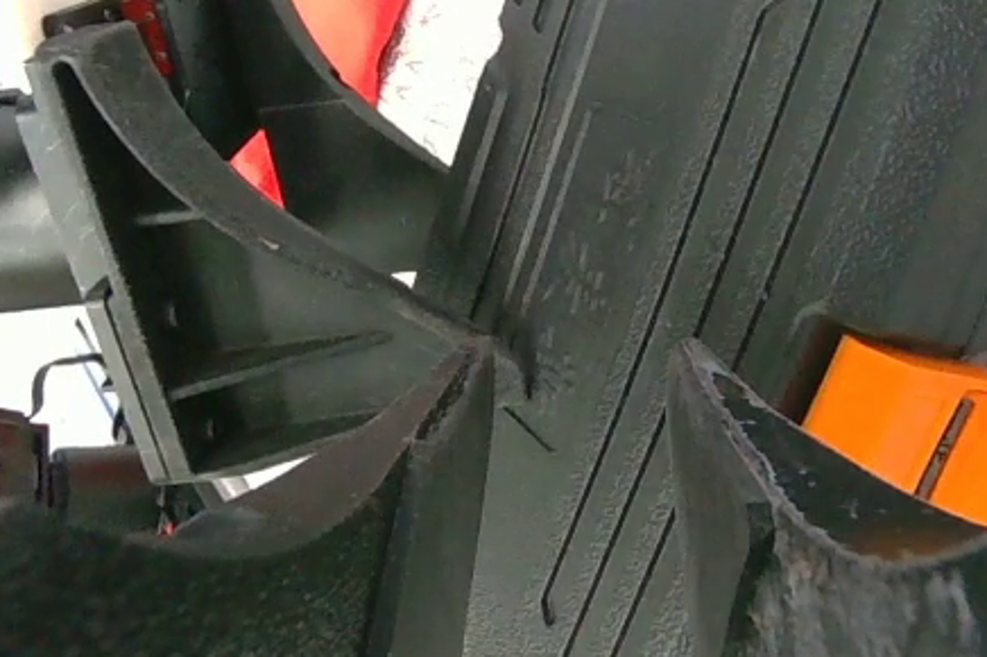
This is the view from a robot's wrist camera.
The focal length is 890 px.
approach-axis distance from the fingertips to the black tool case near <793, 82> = 4.8cm.
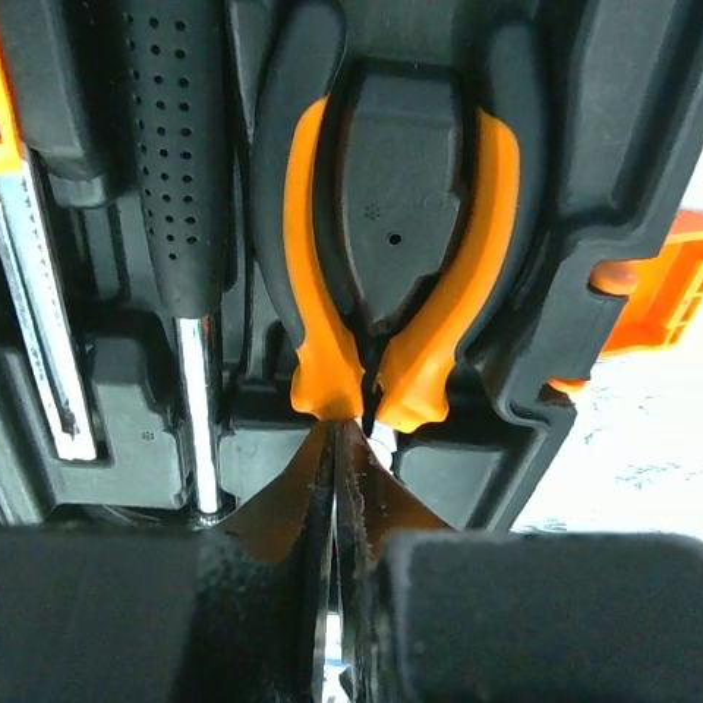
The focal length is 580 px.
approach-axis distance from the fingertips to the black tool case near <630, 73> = 1.3cm.
